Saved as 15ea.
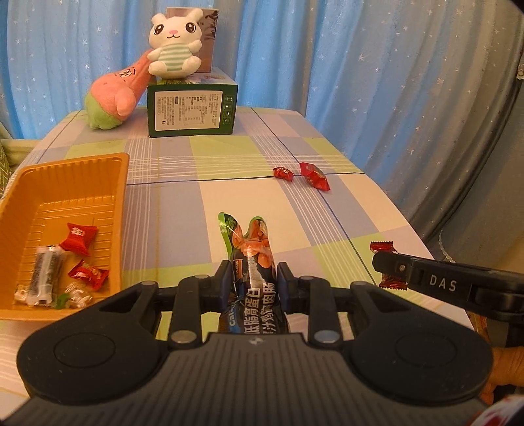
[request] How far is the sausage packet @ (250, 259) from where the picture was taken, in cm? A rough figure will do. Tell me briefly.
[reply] Looks like 15 cm.
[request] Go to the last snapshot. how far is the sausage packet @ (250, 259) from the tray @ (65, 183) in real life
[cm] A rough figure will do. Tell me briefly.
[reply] Best guess: 36 cm.
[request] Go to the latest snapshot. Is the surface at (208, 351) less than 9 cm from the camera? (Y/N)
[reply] Y.
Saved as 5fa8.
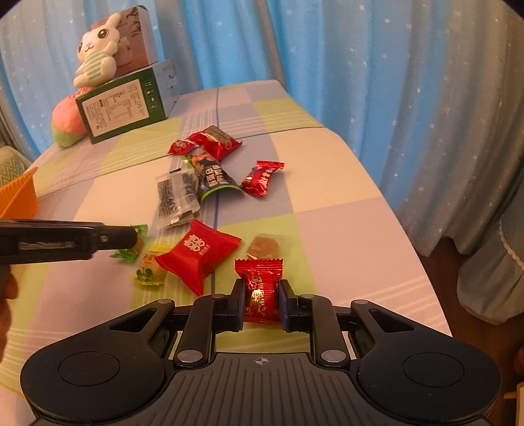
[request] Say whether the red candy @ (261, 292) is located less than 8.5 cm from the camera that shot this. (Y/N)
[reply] N.
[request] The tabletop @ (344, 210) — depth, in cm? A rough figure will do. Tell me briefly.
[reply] The camera is 23 cm from the tabletop @ (344, 210).
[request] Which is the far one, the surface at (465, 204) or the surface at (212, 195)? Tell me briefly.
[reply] The surface at (465, 204), it's more distant.
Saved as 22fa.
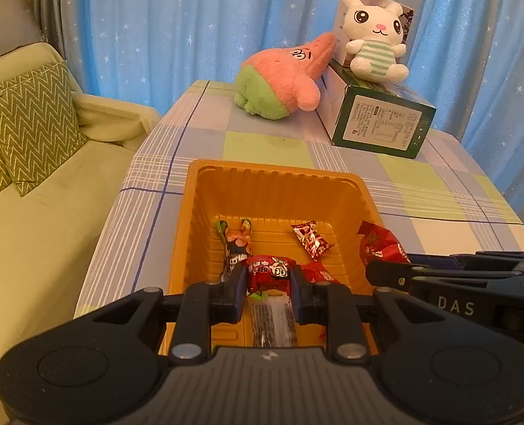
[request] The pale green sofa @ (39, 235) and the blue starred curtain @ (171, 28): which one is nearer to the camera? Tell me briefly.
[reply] Should be the pale green sofa.
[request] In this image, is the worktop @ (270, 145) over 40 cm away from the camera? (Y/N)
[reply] Y.
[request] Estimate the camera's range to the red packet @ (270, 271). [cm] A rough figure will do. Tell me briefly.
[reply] It's 15 cm away.
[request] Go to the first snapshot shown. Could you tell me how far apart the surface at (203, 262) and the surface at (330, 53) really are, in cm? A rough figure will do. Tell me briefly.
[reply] Approximately 82 cm.
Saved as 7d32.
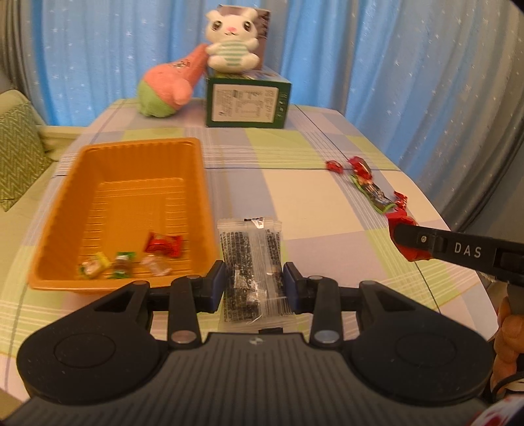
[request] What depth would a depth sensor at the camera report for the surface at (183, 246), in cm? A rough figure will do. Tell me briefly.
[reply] That's 31 cm.
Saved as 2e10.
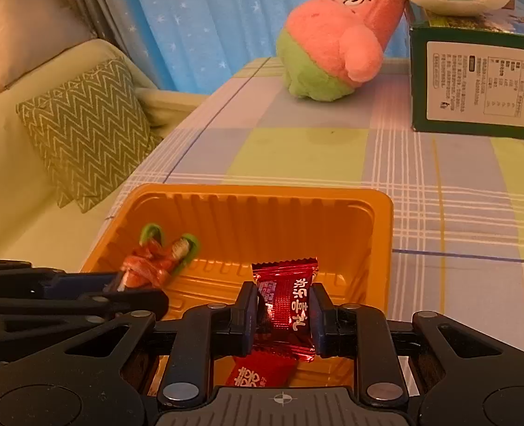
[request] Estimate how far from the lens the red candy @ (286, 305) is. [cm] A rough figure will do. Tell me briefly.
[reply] Somewhere near 14 cm.
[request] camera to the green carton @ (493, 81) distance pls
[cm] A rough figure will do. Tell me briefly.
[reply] I'd estimate 29 cm.
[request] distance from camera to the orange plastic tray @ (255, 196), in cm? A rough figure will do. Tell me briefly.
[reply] I'd say 25 cm.
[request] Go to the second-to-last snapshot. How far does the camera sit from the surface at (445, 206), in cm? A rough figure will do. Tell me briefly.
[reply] Maybe 100 cm.
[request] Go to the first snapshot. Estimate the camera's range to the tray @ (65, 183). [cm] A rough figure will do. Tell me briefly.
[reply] About 31 cm from the camera.
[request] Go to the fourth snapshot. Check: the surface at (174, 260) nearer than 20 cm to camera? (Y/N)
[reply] N.
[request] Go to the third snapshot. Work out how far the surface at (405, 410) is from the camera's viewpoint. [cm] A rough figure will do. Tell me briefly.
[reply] That's 4 cm.
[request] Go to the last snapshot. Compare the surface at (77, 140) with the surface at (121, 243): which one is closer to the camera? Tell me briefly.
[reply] Should be the surface at (121, 243).
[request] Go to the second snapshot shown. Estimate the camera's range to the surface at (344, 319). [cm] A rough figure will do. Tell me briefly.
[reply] It's roughly 9 cm from the lens.
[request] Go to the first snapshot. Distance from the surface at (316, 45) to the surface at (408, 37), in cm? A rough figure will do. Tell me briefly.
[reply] Roughly 39 cm in a straight line.
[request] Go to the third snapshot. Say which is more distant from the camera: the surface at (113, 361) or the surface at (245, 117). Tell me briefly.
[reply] The surface at (245, 117), I'd say.
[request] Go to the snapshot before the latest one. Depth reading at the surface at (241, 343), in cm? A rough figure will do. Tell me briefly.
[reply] The camera is 6 cm from the surface at (241, 343).
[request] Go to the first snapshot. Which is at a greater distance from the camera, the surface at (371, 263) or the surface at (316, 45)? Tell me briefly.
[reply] The surface at (316, 45), I'd say.
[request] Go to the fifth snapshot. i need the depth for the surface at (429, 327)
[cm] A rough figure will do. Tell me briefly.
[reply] Roughly 8 cm.
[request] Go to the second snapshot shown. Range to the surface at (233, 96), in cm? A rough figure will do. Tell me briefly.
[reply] Looks like 52 cm.
